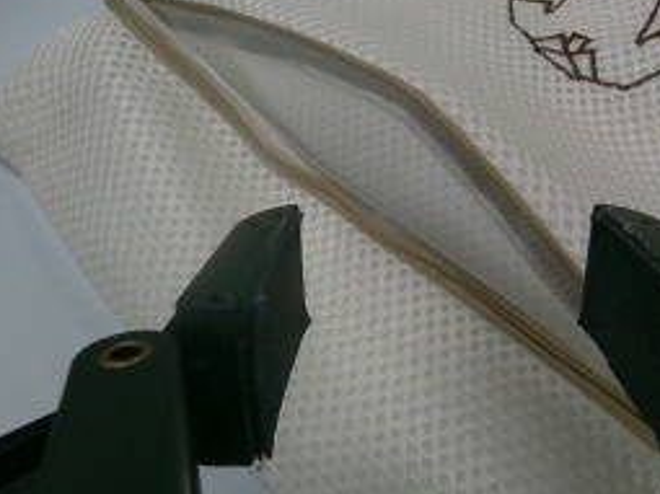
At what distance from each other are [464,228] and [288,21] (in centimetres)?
7.2

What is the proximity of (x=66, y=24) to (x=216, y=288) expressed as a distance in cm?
19.9

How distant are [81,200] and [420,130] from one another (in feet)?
0.34

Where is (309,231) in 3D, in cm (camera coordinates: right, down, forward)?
(-0.5, -0.4, 15.7)

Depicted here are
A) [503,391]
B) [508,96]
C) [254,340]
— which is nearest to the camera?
[254,340]

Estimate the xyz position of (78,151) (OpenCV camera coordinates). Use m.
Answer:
(-0.073, -0.029, 0.178)

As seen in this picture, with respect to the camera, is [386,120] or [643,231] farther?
[386,120]

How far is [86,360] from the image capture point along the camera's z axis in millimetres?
73

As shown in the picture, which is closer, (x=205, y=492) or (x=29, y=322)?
(x=205, y=492)

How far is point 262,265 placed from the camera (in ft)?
0.28

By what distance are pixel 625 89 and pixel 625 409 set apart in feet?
0.30

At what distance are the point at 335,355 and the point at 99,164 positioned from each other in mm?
90

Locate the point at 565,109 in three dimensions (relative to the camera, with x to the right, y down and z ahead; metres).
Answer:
(0.068, -0.039, 0.153)

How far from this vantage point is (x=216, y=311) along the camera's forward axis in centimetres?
7.4

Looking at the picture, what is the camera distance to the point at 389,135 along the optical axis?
145mm

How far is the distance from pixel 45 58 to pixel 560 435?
18.2cm

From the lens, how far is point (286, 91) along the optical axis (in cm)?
16.4

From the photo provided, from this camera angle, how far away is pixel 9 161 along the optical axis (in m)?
0.20

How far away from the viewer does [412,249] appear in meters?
0.15

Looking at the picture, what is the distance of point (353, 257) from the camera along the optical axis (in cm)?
15.1

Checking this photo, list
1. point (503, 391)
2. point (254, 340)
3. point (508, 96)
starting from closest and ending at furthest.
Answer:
point (254, 340) → point (503, 391) → point (508, 96)

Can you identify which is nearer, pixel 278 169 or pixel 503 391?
pixel 503 391

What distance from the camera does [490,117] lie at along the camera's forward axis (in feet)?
0.43
